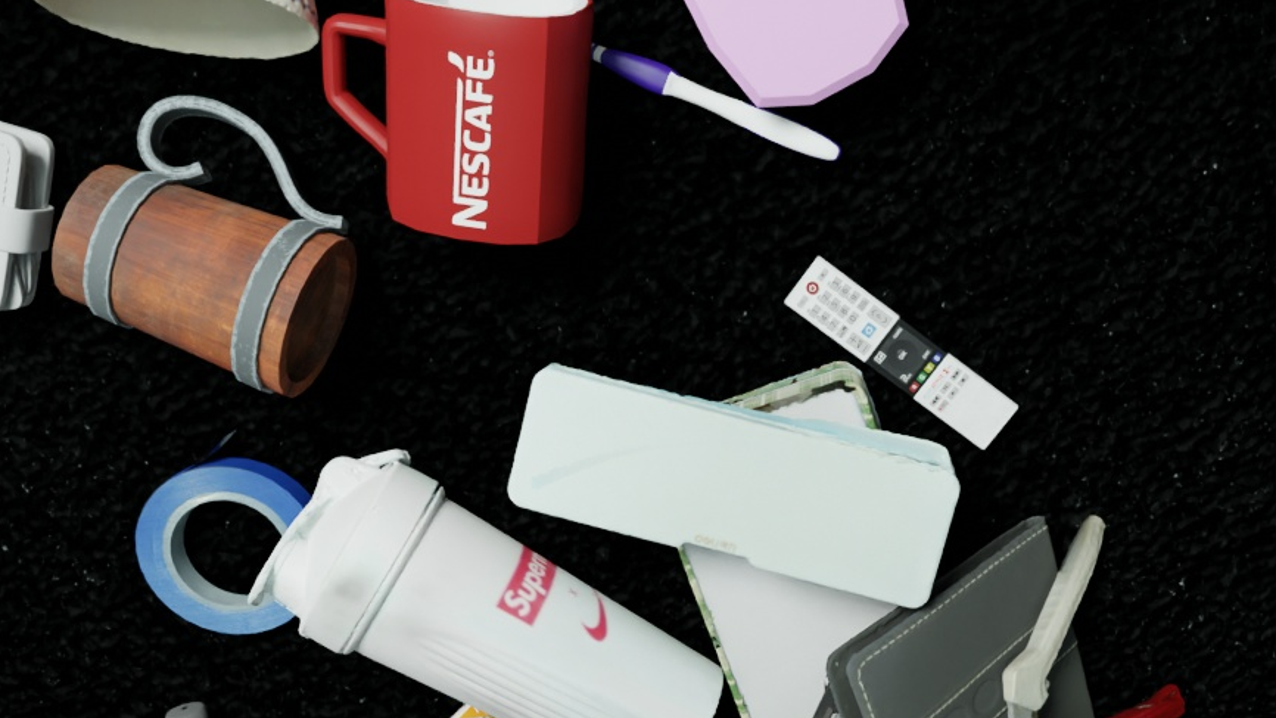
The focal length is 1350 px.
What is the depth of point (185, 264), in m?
0.588
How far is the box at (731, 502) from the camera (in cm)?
61.5
